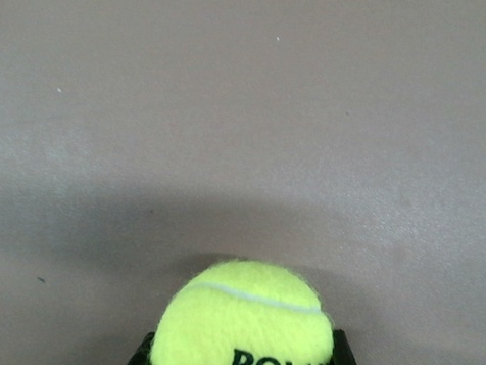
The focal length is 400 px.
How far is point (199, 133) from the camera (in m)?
0.180
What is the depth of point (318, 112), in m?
0.178
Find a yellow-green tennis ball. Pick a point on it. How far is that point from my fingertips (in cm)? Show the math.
Where the fingertips would meet: at (245, 349), depth ≈ 16.4 cm
Yellow-green tennis ball: at (243, 346), depth ≈ 11.8 cm
Forward = object depth - fingertip depth = 11.8 - 16.4 = -4.6 cm
Right of the fingertips ≈ 0.2 cm
Down from the fingertips ≈ -1.7 cm
Total distance = √(forward² + right² + down²) = √((-4.6)² + 0.2² + (-1.7)²) = 4.9 cm
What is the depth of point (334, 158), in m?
0.177
